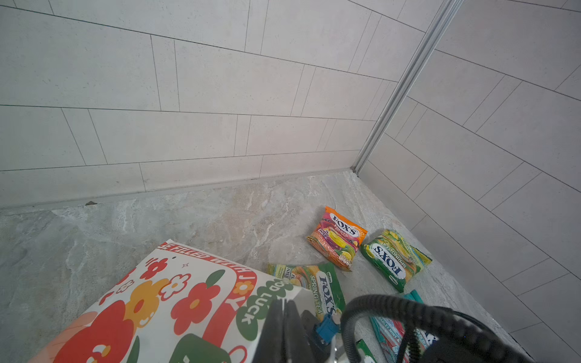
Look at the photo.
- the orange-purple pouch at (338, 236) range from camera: 55.3cm.
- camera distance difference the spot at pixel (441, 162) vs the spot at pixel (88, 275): 27.2cm.
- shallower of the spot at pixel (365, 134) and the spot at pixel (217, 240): The spot at pixel (217, 240).
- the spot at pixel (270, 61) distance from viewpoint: 47.4cm.
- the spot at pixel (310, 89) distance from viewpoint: 56.7cm.
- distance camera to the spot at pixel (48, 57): 32.2cm.
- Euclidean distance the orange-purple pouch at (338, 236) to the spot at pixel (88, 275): 53.8cm.
